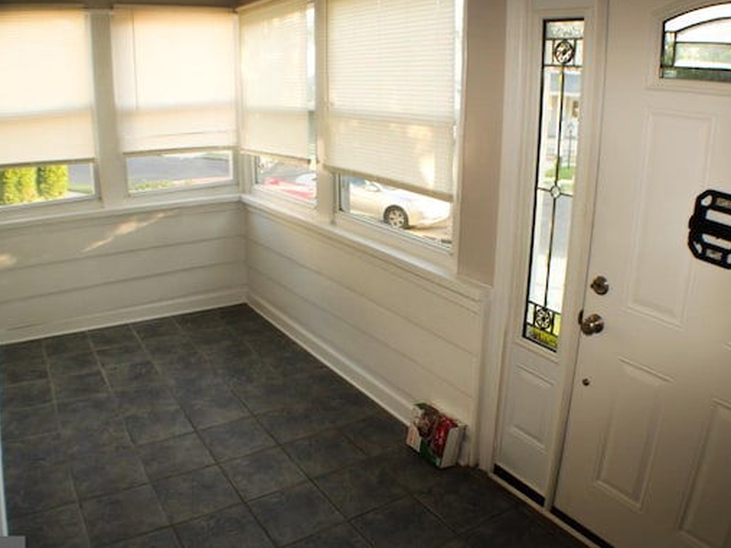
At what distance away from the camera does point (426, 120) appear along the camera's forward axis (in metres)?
3.18

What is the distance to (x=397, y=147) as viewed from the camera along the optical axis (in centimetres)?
341

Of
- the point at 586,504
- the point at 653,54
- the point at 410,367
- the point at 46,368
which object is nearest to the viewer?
the point at 653,54

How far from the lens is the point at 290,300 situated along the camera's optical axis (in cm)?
478

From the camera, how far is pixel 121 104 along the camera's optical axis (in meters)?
4.76

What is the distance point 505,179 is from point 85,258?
3.34 m

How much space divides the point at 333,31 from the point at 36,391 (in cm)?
271

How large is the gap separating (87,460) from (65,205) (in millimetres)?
2171

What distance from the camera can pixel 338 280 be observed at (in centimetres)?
415

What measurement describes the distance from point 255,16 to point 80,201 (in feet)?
5.95

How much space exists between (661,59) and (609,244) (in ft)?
2.17

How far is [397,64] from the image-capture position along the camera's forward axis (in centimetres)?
331

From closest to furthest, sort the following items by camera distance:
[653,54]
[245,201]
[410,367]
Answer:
[653,54] < [410,367] < [245,201]

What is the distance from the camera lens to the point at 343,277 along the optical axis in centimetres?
409

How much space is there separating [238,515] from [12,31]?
11.2 feet

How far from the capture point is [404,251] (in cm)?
360

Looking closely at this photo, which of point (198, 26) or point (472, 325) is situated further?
point (198, 26)

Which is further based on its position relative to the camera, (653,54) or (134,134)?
(134,134)

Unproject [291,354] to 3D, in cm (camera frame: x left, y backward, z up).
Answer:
(49, -452, -54)

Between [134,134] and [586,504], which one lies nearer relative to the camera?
[586,504]

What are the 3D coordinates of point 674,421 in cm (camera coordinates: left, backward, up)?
(-108, -231, -52)

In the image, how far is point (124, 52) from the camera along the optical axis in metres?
4.69

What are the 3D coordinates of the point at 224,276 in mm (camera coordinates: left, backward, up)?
(1131, -5417, -16)
